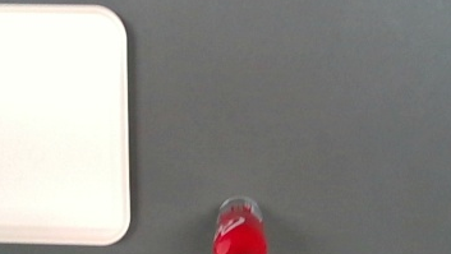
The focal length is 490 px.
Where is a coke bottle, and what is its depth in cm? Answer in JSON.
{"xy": [239, 243], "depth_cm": 44.3}
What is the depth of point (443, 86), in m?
0.547
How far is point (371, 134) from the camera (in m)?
0.559
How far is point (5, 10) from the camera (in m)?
0.535
